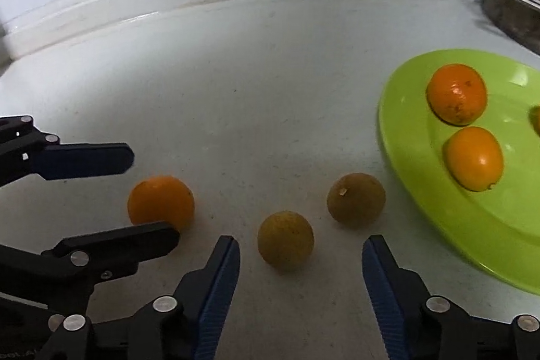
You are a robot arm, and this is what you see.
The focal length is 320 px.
(1) In this image, is the brown fruit near 355,201 narrower than 11 mm?
Solution: no
